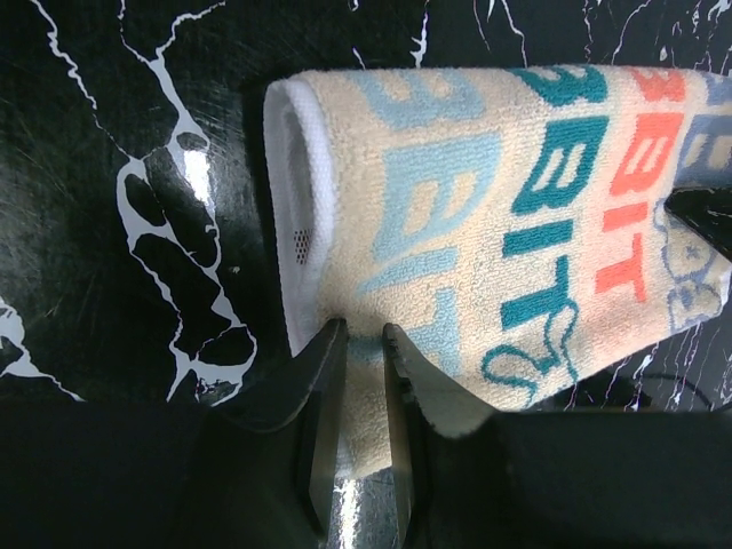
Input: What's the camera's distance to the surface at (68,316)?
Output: approx. 11.3 cm
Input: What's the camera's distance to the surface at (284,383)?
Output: approx. 9.1 cm
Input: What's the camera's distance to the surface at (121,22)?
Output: approx. 10.3 cm
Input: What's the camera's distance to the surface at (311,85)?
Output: approx. 10.9 cm
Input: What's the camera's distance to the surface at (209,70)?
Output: approx. 11.5 cm
